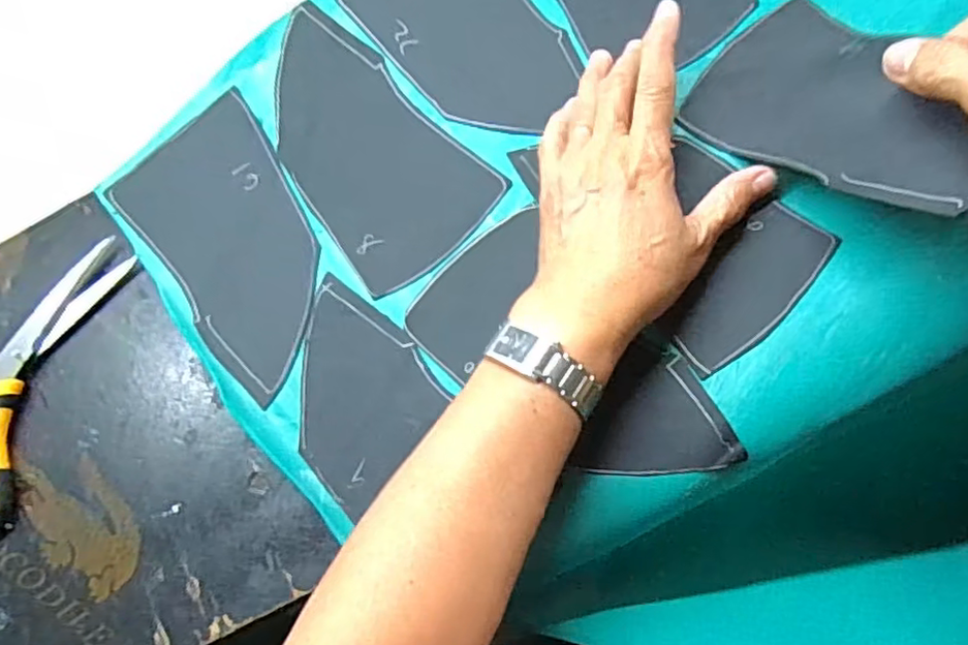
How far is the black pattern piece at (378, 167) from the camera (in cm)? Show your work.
Endpoints: (291, 17), (489, 212)
Physical span ≈ 15.9 cm
Span in pixels = √((489 − 291)² + (212 − 17)²) = 278 px
Focal length ≈ 650 px
Depth = focal length × physical span ÷ span in pixels = 650 × 15.9 ÷ 278 = 37.2 cm
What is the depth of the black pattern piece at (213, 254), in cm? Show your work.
Endpoints: (136, 164), (282, 385)
Physical span ≈ 15.1 cm
Span in pixels = √((282 − 136)² + (385 − 164)²) = 265 px
Depth = focal length × physical span ÷ span in pixels = 650 × 15.1 ÷ 265 = 37.0 cm
